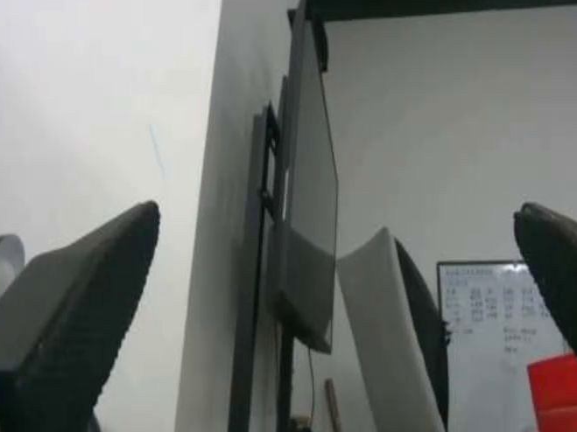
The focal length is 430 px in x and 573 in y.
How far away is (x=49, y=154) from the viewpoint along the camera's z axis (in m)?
1.060

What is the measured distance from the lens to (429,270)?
2.824 meters

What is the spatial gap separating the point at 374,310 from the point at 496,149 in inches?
63.49

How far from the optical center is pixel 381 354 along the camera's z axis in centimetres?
186.3

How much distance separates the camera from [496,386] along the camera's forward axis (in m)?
2.623

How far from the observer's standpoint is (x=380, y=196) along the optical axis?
9.773ft

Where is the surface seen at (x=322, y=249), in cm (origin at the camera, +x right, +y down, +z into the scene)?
(10.9, 8.1, 137.4)

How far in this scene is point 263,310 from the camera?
1.255m

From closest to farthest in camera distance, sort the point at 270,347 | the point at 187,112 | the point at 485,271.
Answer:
1. the point at 187,112
2. the point at 270,347
3. the point at 485,271

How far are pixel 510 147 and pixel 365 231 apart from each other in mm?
1084

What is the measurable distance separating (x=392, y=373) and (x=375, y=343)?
136mm

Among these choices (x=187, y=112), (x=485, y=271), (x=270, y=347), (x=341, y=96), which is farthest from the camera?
(x=341, y=96)

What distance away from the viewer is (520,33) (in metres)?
3.037

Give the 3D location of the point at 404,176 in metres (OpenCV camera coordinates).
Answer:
(0.813, -0.210, 2.974)

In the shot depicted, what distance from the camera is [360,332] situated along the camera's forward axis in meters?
2.009

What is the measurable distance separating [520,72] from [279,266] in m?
2.806

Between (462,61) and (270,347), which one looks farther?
(462,61)

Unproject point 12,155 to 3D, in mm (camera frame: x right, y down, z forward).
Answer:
(-690, -114, 1079)

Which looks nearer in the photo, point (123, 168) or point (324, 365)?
point (123, 168)

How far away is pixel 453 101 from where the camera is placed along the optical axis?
302.1 centimetres

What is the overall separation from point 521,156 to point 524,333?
900 mm

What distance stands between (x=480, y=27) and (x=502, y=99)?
45.7cm

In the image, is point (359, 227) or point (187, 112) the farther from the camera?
point (359, 227)
